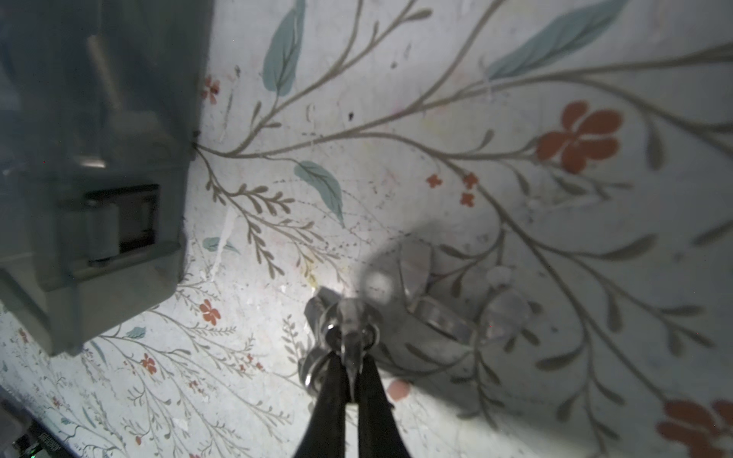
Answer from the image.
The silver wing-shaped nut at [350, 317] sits 8.8cm from the camera.
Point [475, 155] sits 7.2cm from the camera.
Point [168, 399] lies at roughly 17.6cm from the camera.
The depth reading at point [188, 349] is 15.3cm.
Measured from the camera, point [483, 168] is 7.2cm away.
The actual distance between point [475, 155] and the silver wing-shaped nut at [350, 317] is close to 6.2cm.
